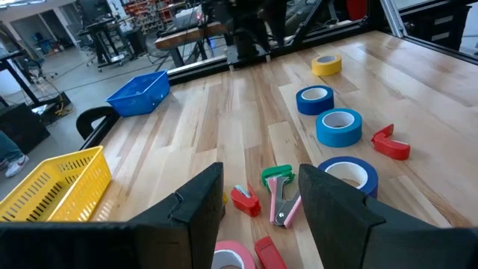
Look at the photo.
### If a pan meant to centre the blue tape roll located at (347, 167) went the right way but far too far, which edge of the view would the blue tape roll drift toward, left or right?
Left

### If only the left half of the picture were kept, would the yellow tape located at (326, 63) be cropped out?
Yes

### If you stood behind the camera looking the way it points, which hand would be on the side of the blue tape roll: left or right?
Right

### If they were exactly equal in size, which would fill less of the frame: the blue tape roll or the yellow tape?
The yellow tape

